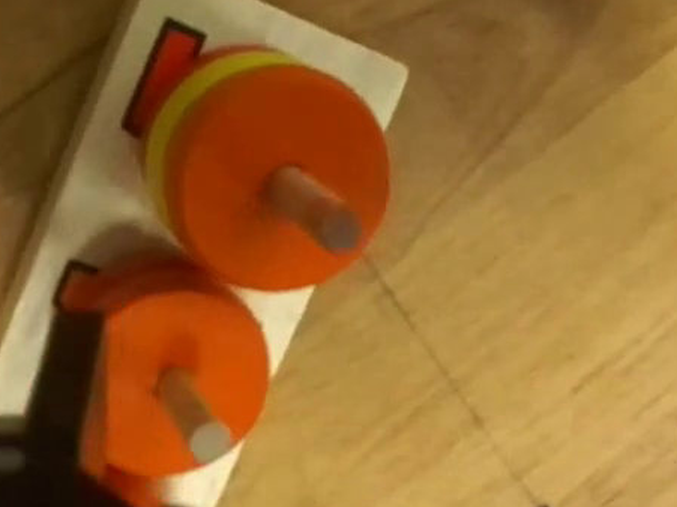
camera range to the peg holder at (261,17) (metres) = 0.20
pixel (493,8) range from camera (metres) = 0.22
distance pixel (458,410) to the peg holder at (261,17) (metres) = 0.10
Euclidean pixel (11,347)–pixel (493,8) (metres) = 0.12
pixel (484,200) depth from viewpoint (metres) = 0.24
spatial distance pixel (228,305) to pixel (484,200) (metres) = 0.07
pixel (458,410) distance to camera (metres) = 0.25
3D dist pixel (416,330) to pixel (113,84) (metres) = 0.09
